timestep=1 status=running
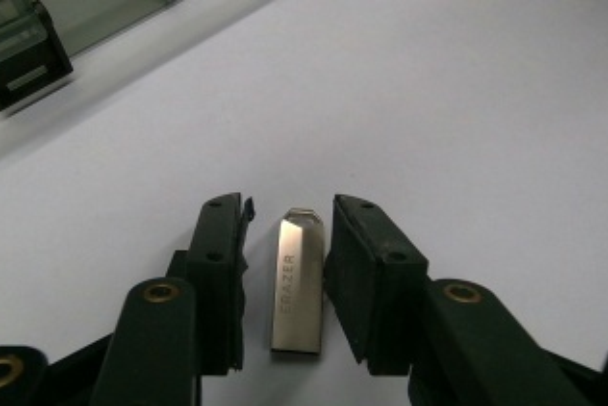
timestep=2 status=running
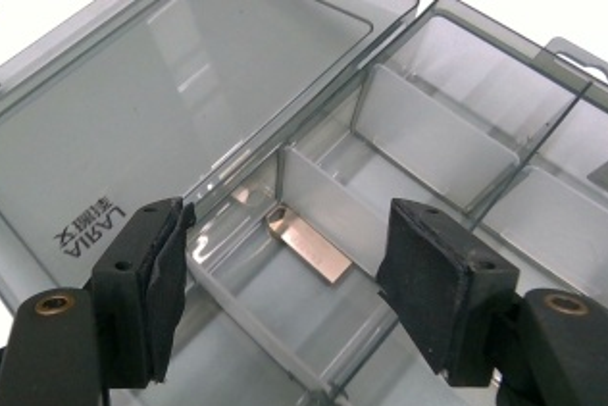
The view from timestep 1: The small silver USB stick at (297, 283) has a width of 1.2 cm.
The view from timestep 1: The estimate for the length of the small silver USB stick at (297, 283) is 3.9 cm.
